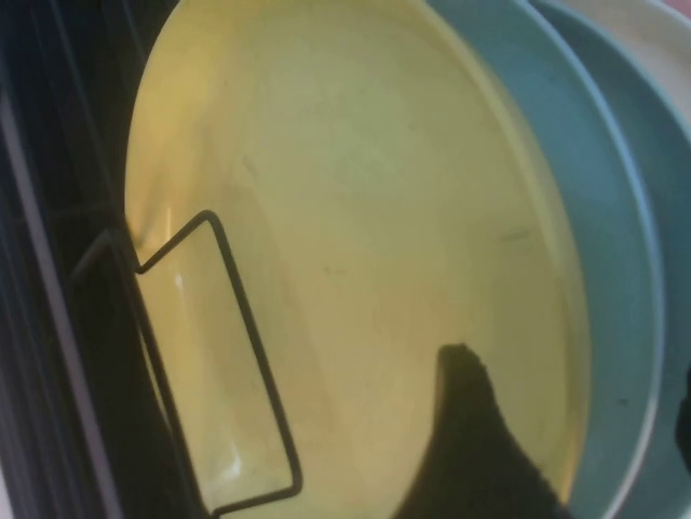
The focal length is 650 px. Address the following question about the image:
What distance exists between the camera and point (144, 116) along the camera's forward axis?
217 mm

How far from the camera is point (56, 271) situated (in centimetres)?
14.1

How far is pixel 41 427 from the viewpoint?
22.9 cm

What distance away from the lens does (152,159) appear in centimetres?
22.6

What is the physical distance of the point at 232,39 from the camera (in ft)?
0.62

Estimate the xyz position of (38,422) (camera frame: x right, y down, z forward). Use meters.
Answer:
(-0.104, 0.054, 0.230)

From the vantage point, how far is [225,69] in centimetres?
19.7

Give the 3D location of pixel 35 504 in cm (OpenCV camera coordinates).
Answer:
(-10.5, 8.3, 22.8)

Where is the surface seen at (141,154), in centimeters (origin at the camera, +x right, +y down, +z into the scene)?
(-6.7, -3.9, 22.6)

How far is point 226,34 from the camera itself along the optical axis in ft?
0.62

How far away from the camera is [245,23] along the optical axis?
0.18 m

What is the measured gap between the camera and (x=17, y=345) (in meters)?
0.23
